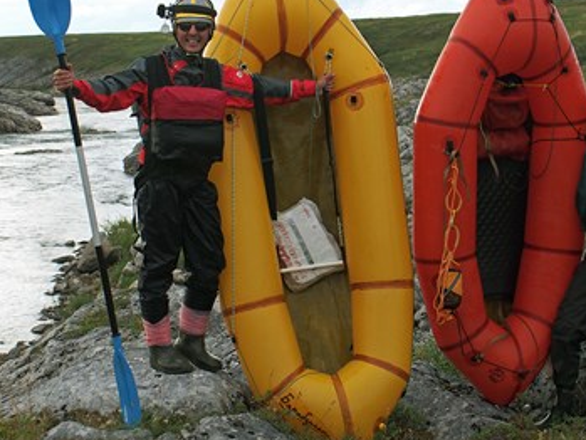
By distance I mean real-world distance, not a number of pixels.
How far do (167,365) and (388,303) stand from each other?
1557 millimetres

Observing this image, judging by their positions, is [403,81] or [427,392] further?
[403,81]

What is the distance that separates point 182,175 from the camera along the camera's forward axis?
5916 mm

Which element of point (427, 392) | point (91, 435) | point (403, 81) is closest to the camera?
point (91, 435)

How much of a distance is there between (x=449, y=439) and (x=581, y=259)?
1634mm

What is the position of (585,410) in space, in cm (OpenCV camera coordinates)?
(201, 131, 661)

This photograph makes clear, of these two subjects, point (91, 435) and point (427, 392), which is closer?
point (91, 435)

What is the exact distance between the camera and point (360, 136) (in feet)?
21.7

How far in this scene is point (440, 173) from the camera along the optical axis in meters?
6.50

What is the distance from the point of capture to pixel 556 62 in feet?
22.1

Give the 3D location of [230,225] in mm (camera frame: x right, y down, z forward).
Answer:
(-414, 39, 6337)

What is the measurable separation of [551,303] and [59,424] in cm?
345

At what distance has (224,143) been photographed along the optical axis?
617 centimetres

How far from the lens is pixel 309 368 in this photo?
6.63m

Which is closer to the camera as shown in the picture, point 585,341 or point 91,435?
point 91,435

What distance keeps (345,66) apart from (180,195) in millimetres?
1572

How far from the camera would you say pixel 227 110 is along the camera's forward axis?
634 centimetres

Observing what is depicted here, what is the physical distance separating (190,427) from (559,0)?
72.7 metres

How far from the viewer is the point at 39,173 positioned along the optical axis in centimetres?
2754

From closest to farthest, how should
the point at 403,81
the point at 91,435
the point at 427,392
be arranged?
the point at 91,435
the point at 427,392
the point at 403,81

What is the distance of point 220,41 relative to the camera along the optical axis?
659cm

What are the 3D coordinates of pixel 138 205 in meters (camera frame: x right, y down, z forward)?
(-0.97, -0.09, 5.98)

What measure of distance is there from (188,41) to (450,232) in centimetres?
219
